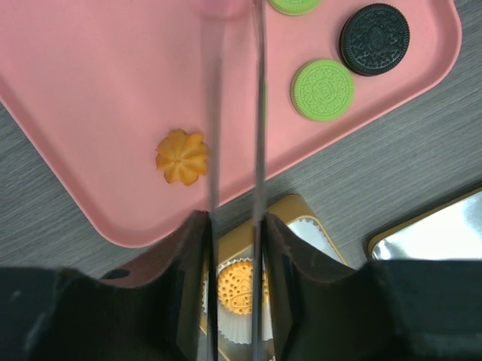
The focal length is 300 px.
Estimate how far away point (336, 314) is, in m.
0.04
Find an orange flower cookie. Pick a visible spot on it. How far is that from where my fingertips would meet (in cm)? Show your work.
Where the fingertips would meet: at (235, 218), depth: about 14.9 cm
Orange flower cookie: at (181, 156), depth: about 22.0 cm
Ahead = object depth - fingertip depth = 22.0 - 14.9 = 7.1 cm
Right of the fingertips: about -4.1 cm
Down from the fingertips: about -3.7 cm
Straight-line distance = sqrt(ahead^2 + right^2 + down^2) = sqrt(7.1^2 + (-4.1)^2 + (-3.7)^2) = 9.0 cm
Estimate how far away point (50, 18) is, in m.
0.21
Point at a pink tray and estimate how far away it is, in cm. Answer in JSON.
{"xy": [91, 91], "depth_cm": 22.0}
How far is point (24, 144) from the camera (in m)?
0.23
